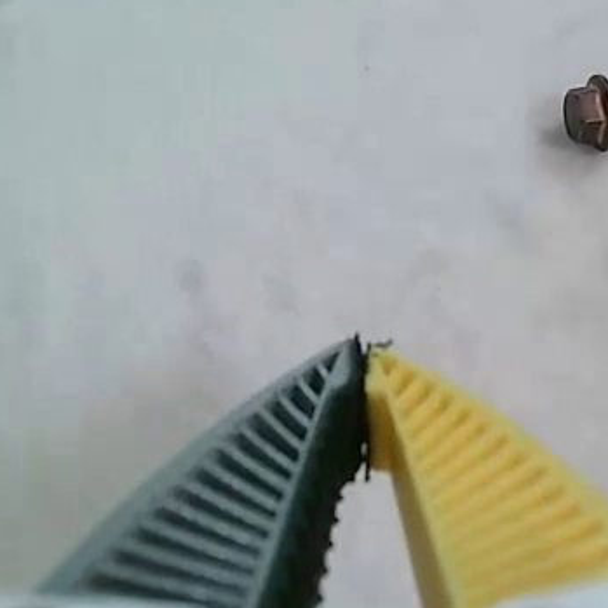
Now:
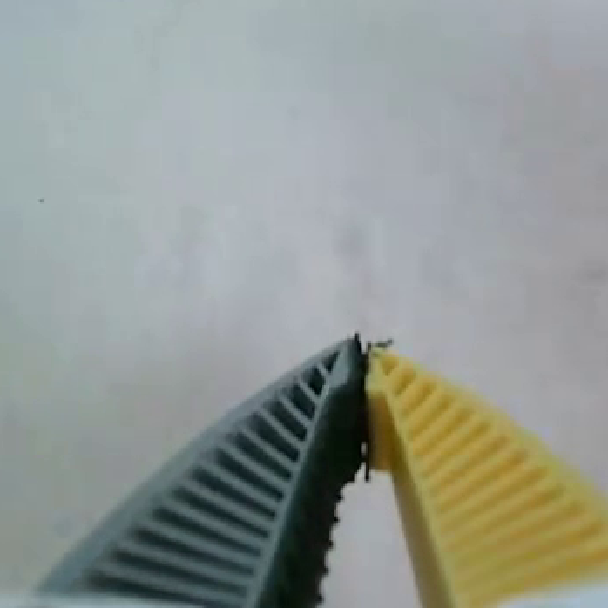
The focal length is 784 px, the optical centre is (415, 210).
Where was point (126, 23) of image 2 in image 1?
out of view
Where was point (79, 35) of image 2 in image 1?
out of view
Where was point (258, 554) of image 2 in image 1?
on the gripper
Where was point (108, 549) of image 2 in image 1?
on the gripper
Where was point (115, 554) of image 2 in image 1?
on the gripper
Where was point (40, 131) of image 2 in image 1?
out of view
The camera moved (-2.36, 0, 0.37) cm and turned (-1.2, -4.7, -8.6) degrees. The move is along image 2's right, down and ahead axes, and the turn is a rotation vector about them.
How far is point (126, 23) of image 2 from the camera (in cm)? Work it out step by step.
Same point in image 1: out of view, so can't triangulate
Depth ≈ 24.4 cm
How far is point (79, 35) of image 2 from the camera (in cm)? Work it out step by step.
Same point in image 1: out of view, so can't triangulate
Depth ≈ 24.3 cm
